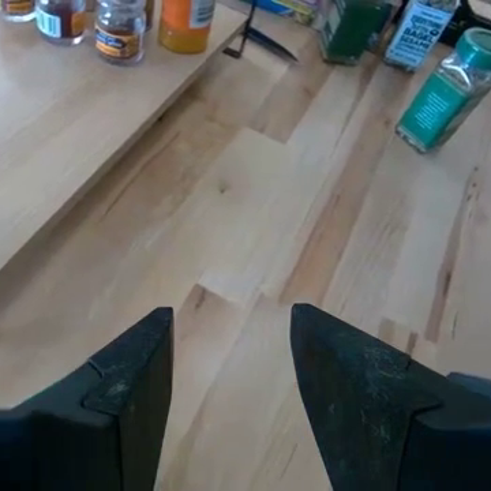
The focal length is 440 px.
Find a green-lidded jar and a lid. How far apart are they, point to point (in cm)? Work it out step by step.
Green-lidded jar: at (461, 81), depth ≈ 38.6 cm
Lid: at (486, 49), depth ≈ 36.4 cm
Gap across the image ≈ 1.9 cm
Depth gap = 38.6 − 36.4 = 2.2 cm
Total distance = √(gap across the image² + depth gap²) = √(1.9² + 2.2²) = 2.9 cm
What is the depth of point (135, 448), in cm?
6.7
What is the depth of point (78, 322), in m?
0.29
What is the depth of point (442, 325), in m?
0.33
